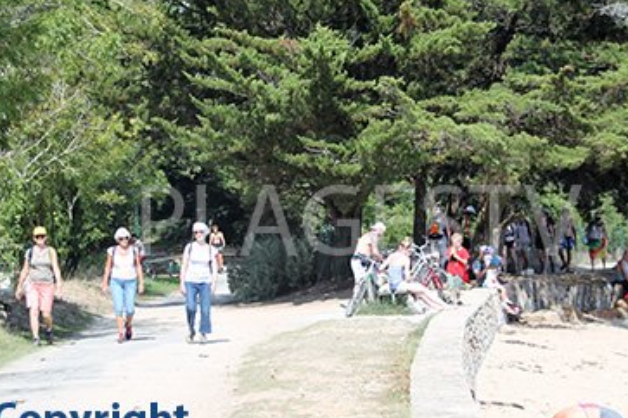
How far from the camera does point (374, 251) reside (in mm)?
20175

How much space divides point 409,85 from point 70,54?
8.66 m

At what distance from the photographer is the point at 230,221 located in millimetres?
54343

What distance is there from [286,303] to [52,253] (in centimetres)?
1180

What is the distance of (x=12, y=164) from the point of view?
22697mm

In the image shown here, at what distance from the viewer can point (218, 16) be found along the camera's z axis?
2815cm

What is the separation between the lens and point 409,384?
38.7 ft

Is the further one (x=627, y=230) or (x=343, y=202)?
(x=627, y=230)

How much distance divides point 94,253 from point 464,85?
49.1 ft

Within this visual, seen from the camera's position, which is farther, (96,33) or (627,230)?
(627,230)

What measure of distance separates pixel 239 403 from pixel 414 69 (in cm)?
1589

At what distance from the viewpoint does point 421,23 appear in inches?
1002

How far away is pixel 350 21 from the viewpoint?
27211 mm

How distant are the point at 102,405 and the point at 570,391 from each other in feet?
25.9

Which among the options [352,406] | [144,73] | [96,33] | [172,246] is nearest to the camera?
[352,406]

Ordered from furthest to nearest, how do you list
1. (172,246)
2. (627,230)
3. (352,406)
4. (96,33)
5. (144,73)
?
(172,246)
(627,230)
(144,73)
(96,33)
(352,406)

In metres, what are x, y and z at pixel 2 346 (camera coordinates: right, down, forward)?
(-4.40, 1.94, 16.55)

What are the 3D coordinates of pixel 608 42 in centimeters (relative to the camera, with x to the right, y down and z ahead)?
(711, -404, 2808)

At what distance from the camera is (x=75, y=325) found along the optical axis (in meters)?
21.7

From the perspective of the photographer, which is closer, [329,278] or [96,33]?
[96,33]

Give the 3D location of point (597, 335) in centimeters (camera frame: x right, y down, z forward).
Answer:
(597, 267, 2451)

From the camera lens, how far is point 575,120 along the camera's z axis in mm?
25007

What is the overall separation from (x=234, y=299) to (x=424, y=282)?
457 inches
